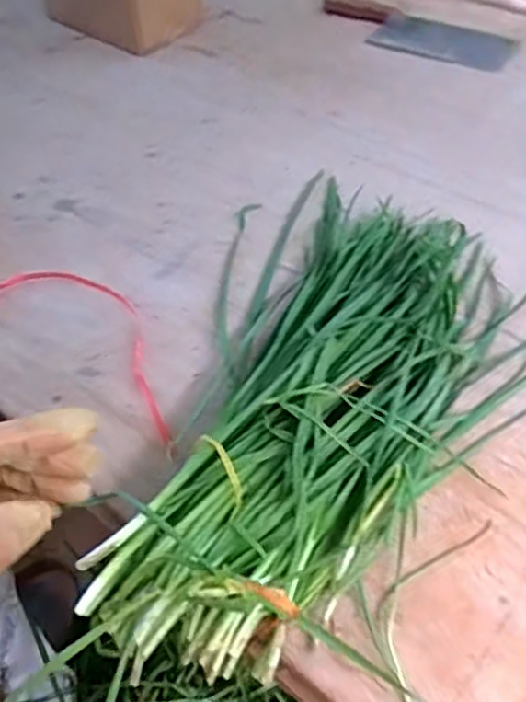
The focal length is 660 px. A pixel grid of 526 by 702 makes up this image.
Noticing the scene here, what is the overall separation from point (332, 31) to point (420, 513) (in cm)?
74.2

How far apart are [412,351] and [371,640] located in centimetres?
20.8

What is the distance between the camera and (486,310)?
22.27 inches

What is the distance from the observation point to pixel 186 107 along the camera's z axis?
2.627ft

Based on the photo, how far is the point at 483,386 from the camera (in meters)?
0.514

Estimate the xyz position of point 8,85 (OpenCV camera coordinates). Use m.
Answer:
(-0.313, -0.326, 0.802)

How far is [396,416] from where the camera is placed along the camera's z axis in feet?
1.488

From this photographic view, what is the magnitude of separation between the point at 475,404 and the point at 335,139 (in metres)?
0.384

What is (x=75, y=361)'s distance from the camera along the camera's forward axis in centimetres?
54.1

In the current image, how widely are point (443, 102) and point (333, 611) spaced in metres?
0.627

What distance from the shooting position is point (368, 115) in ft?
2.576

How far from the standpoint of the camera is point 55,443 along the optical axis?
309 mm

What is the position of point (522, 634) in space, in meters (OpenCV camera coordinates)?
(0.152, 0.166, 0.396)

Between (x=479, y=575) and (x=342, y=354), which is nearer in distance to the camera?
(x=479, y=575)

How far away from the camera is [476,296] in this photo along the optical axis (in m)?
0.575

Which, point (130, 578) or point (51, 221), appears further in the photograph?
point (51, 221)

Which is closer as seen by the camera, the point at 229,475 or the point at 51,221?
the point at 229,475

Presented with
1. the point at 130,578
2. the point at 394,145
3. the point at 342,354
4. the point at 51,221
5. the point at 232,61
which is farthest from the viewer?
the point at 232,61

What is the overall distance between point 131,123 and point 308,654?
630mm

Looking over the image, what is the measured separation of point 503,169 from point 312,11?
1.423 ft

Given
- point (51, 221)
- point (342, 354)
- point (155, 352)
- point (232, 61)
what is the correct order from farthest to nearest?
point (232, 61) → point (51, 221) → point (155, 352) → point (342, 354)

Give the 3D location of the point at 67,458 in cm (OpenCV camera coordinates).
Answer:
(-9.6, 5.3, 31.8)

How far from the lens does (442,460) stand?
471mm
